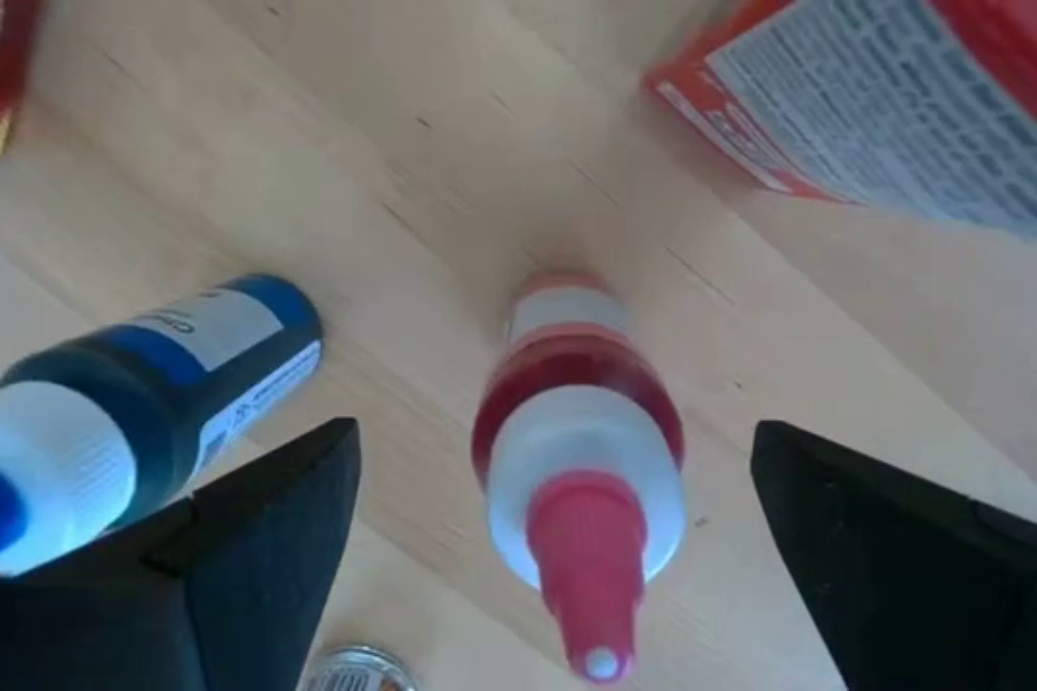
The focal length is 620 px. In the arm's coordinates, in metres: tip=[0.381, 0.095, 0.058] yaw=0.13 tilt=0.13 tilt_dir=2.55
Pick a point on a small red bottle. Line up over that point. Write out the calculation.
Small red bottle: pixel (577, 442)
Spot straight below the gripper: (564, 447)
Offset right in the picture: about 0.001 m
Offset up in the picture: about 0.014 m
Picture right, in the arm's axes = (cos(yaw), sin(yaw)) = (cos(0.13), sin(0.13)) = (0.992, 0.130)
Picture up, in the arm's axes = (-sin(yaw), cos(yaw)) = (-0.130, 0.992)
Move = offset right * picture right + offset up * picture up = 0.001 * (0.992, 0.130) + 0.014 * (-0.130, 0.992) = (-0.001, 0.014) m
Goal = tip + move = (0.381, 0.095) + (-0.001, 0.014) = (0.380, 0.109) m
Distance to move = sqrt((-0.001)^2 + 0.014^2) = 0.014 m
Lined up already (within 0.02 m)? 0.014 < 0.02, so yes
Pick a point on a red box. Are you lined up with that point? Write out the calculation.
Red box: pixel (909, 96)
Spot straight below the gripper: (564, 447)
Offset right in the picture: about 0.031 m
Offset up in the picture: about 0.054 m
Picture right, in the arm's axes = (cos(yaw), sin(yaw)) = (cos(0.13), sin(0.13)) = (0.992, 0.130)
Picture up, in the arm's axes = (-sin(yaw), cos(yaw)) = (-0.130, 0.992)
Move = offset right * picture right + offset up * picture up = 0.031 * (0.992, 0.130) + 0.054 * (-0.130, 0.992) = (0.024, 0.058) m
Goal = tip + move = (0.381, 0.095) + (0.024, 0.058) = (0.405, 0.153) m
Distance to move = sqrt(0.024^2 + 0.058^2) = 0.063 m
Lined up (within 0.02 m)? 0.063 >= 0.02, so no
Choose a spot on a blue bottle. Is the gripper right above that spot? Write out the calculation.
Blue bottle: pixel (121, 415)
Spot straight below the gripper: (564, 447)
Offset right in the picture: about -0.071 m
Offset up in the picture: about 0.009 m
Picture right, in the arm's axes = (cos(yaw), sin(yaw)) = (cos(0.13), sin(0.13)) = (0.992, 0.130)
Picture up, in the arm's axes = (-sin(yaw), cos(yaw)) = (-0.130, 0.992)
Move = offset right * picture right + offset up * picture up = -0.071 * (0.992, 0.130) + 0.009 * (-0.130, 0.992) = (-0.072, 0.000) m
Goal = tip + move = (0.381, 0.095) + (-0.072, 0.000) = (0.309, 0.095) m
Distance to move = sqrt((-0.072)^2 + 0.000^2) = 0.072 m
Lined up (within 0.02 m)? 0.072 >= 0.02, so no
